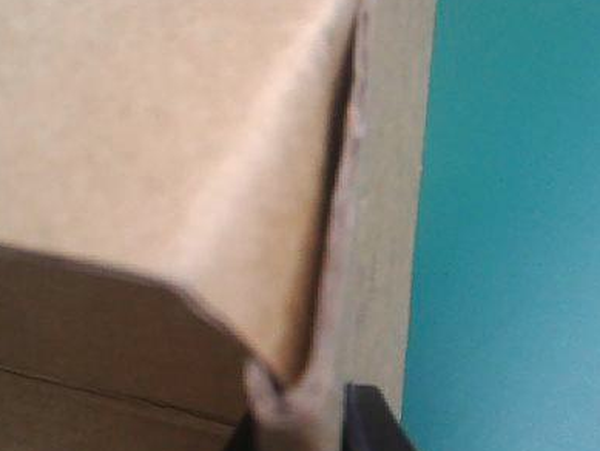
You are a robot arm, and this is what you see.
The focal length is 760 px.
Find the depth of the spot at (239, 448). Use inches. 3.8 inches
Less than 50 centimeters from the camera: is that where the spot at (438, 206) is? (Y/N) Y
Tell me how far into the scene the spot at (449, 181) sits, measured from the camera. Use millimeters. 287 millimeters
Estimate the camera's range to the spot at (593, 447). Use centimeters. 23.0 centimeters
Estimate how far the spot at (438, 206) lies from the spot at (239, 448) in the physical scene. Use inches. 7.8 inches
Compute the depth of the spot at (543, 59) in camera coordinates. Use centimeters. 30.6 centimeters
